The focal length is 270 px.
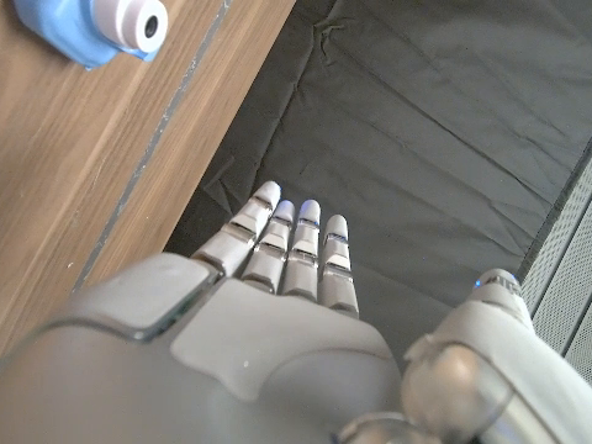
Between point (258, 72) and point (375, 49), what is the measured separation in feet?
0.872

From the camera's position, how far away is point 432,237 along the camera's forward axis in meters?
0.673

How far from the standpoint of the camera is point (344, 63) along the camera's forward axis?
2.004 ft

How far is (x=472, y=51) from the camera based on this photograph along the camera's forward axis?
0.630 m

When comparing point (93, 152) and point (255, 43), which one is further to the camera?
point (255, 43)

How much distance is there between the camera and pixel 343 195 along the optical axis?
0.642 m

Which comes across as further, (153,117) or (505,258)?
(505,258)

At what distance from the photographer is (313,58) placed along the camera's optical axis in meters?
0.605

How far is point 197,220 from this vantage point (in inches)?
24.47

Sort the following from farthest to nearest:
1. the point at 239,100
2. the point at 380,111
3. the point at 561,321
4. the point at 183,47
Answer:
the point at 561,321, the point at 380,111, the point at 239,100, the point at 183,47

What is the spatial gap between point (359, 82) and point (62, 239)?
0.583 meters

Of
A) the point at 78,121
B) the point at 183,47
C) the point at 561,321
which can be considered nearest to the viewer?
the point at 78,121

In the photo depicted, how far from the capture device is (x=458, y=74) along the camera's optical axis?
2.077 ft

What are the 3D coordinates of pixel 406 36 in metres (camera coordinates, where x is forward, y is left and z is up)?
(0.616, -0.255, 0.391)

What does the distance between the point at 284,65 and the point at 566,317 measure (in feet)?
4.953

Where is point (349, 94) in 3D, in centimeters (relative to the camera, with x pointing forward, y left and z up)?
(61.9, -12.4, 26.6)

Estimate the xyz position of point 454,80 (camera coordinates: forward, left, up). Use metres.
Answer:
(0.634, -0.384, 0.314)

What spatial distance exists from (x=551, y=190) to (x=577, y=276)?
0.809m

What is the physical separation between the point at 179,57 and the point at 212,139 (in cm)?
24.1

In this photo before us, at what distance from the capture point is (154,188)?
1.340 feet

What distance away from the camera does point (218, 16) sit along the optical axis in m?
0.339

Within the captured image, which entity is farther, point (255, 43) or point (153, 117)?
point (255, 43)
